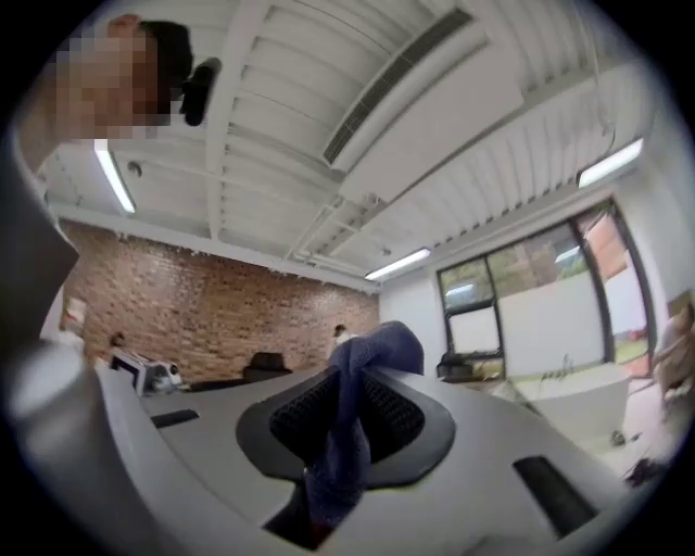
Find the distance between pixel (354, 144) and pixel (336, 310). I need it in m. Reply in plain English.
Pixel (354, 144) and pixel (336, 310) are 2.8 metres apart.
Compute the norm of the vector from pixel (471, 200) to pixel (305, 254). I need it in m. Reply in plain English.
As the crow flies, pixel (471, 200) to pixel (305, 254) is 2.6 metres.
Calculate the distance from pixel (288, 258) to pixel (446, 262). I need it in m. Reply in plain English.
The segment joining pixel (288, 258) and pixel (446, 262) has a length of 3.1 metres.
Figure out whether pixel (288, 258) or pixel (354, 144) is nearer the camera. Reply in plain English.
Of pixel (354, 144) and pixel (288, 258), the camera is closer to pixel (354, 144).
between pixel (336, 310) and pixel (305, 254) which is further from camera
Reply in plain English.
Between pixel (336, 310) and pixel (305, 254), the greater distance from the camera belongs to pixel (336, 310).
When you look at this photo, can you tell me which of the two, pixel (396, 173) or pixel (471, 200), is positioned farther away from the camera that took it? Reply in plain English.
Of pixel (396, 173) and pixel (471, 200), the more remote from the camera is pixel (471, 200).
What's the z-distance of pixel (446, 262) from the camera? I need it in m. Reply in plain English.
Looking through the camera, pixel (446, 262) is about 3.0 metres away.
